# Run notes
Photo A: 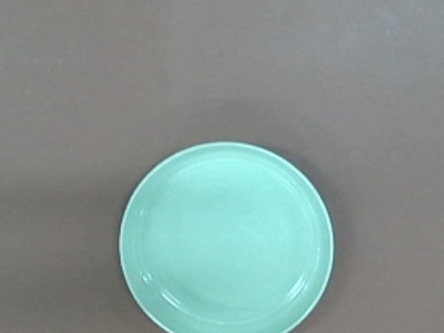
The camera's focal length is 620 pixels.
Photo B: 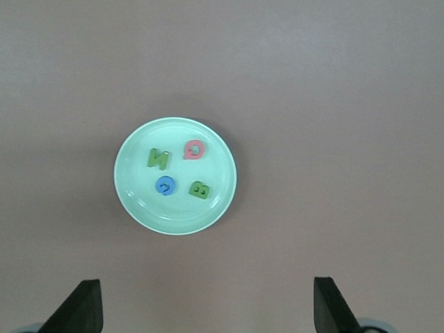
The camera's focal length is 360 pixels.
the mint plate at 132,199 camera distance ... 608 millimeters
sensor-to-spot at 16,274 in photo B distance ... 662 millimeters
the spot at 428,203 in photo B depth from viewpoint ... 609 millimeters
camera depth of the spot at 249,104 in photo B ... 583 millimeters
